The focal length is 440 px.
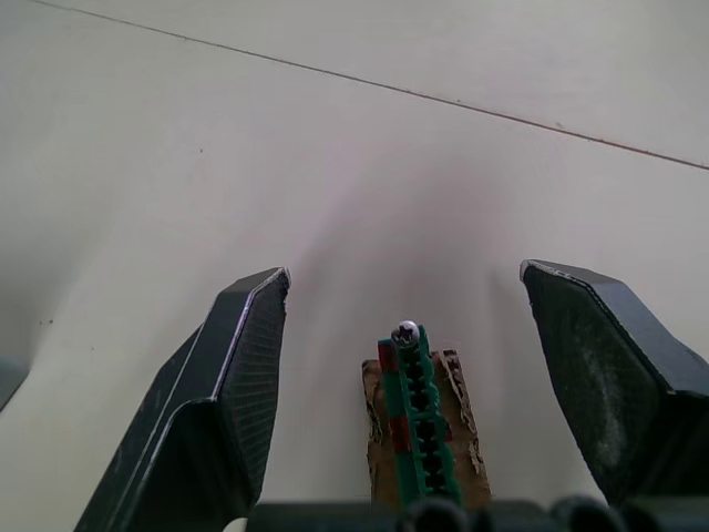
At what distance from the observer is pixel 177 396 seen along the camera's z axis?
60mm

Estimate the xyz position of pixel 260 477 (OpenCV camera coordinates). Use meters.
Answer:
(-0.016, 0.036, 0.073)

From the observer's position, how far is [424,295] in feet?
0.393

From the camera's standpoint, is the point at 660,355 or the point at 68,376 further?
the point at 68,376

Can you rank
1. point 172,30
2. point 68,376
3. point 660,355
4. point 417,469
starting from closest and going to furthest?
point 660,355 → point 417,469 → point 68,376 → point 172,30

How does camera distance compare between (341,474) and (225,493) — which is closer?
(225,493)

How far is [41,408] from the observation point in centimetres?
11.7

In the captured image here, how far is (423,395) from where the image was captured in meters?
0.093

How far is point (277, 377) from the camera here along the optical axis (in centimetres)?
9.3

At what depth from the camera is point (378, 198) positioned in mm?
142

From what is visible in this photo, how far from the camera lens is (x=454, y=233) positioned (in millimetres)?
131

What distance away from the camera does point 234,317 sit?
0.073 m

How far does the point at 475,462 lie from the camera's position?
0.292ft

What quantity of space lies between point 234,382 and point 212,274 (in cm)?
7.4

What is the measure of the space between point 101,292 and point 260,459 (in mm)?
91

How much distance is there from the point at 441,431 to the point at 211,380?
0.050 meters

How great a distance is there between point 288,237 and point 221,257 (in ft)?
0.072

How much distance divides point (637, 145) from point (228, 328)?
0.145m

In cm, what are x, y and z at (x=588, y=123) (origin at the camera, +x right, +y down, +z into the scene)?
(8.3, -4.9, 15.1)

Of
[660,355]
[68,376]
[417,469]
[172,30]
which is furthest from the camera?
[172,30]

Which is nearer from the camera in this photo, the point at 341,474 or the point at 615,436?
the point at 615,436

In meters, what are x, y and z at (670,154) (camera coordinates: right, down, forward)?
(0.104, -0.036, 0.140)

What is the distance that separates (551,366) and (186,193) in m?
0.127
